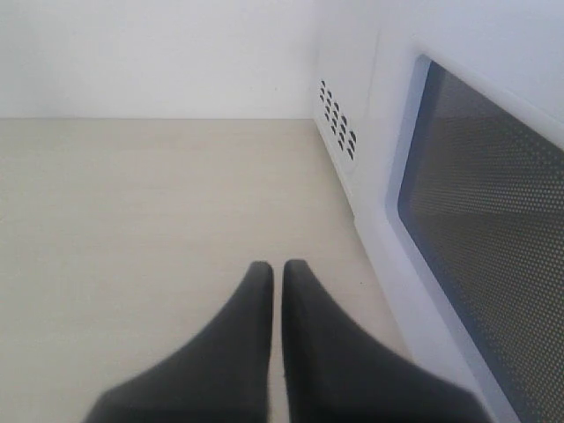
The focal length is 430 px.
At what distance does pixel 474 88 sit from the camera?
8.81 inches

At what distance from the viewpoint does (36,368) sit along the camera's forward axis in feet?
1.023

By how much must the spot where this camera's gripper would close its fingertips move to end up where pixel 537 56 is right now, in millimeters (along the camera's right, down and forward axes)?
(100, -86, 55)

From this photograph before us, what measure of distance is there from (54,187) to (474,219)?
45.6 centimetres

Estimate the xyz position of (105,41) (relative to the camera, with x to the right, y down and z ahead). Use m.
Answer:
(-0.242, -0.208, 0.605)

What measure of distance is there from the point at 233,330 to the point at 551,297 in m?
0.166

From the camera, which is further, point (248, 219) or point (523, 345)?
point (248, 219)

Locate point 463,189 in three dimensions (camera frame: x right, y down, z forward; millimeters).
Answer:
(106, -2, 253)

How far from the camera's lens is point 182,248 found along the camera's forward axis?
1.403 ft

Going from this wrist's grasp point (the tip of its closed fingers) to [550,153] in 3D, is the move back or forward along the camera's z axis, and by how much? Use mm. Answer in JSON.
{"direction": "forward", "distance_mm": 63}

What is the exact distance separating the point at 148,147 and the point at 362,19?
336mm

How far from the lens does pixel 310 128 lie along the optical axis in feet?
2.219

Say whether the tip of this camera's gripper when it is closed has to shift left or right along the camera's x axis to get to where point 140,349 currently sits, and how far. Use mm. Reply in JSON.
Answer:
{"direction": "left", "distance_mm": 106}

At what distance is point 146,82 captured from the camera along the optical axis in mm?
644

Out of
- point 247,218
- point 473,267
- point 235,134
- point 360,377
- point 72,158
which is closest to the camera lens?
point 360,377

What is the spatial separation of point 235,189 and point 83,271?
0.630 feet

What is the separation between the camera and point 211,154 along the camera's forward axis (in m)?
0.592

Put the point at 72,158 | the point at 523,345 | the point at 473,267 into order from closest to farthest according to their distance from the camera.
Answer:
the point at 523,345 → the point at 473,267 → the point at 72,158

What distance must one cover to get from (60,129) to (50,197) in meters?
0.183

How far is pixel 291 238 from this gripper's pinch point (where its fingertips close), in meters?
0.327

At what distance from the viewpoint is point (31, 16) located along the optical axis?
578 mm

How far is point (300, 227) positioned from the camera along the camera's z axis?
462 millimetres

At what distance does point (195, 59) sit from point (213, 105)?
0.074m

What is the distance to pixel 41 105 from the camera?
0.651m

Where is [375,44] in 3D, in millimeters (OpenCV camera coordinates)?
(83, -128, 378)

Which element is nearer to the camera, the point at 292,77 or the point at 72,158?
the point at 72,158

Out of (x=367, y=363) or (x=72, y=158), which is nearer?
(x=367, y=363)
